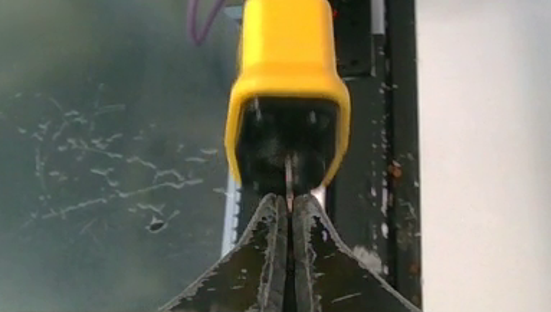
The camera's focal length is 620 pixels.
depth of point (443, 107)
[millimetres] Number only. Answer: 499
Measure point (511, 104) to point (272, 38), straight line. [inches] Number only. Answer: 15.3
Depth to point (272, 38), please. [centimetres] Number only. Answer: 14.6
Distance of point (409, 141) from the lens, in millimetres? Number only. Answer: 498
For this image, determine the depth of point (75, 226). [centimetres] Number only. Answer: 53.0
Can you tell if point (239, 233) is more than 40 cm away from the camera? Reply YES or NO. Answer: YES
